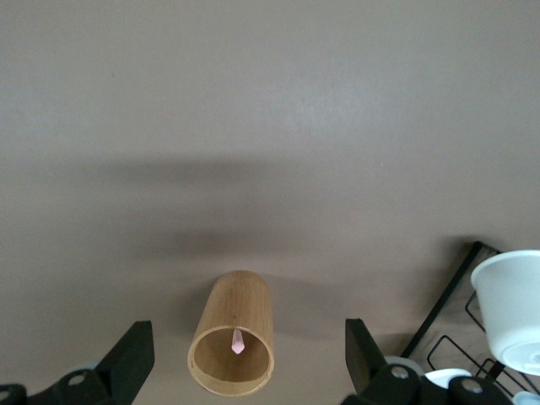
**Does the white cup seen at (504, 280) appear somewhere other than left of the photo's centre?**
yes

**Pulling the white cup to centre it in the picture: is the trailing edge its right or left side?**
right

